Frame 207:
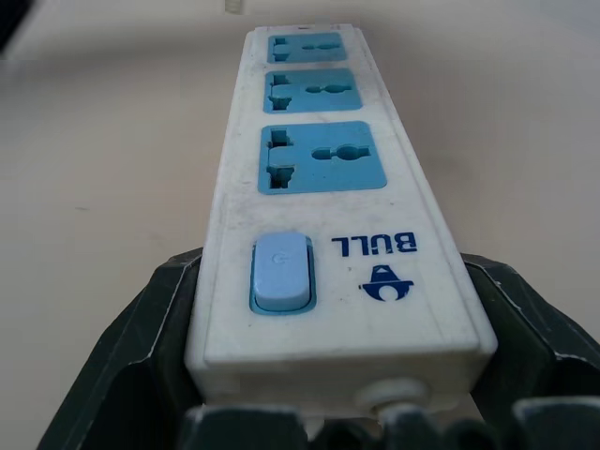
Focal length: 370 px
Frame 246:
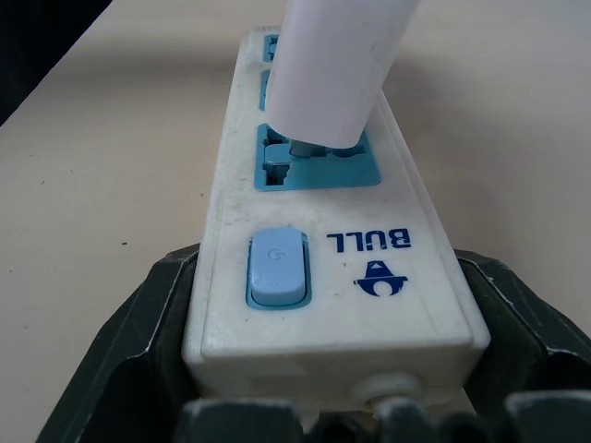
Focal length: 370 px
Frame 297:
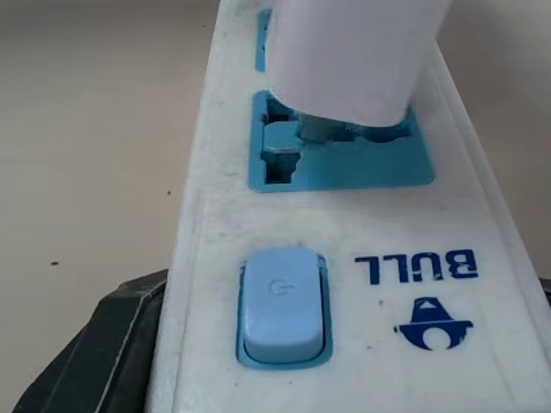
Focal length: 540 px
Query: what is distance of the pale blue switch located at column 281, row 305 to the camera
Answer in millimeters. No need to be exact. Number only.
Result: 69
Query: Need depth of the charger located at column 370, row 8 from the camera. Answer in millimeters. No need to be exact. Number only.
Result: 70
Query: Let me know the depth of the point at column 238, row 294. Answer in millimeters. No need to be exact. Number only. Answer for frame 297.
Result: 73
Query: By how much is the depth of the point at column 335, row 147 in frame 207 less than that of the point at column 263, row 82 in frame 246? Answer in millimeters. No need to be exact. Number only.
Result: 32
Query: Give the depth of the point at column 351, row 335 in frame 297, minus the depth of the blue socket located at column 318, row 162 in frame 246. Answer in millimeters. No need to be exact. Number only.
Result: -25
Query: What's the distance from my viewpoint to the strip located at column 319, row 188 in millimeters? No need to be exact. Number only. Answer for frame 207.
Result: 87
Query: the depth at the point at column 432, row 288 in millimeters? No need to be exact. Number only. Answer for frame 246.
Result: 68
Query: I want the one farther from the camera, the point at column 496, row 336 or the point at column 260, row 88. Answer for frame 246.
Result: point at column 260, row 88
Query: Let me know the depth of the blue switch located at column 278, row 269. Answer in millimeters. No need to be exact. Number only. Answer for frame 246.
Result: 69
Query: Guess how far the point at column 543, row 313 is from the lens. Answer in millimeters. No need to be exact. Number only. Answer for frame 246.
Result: 61
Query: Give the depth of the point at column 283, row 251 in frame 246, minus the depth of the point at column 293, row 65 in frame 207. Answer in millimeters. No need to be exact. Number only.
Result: -68
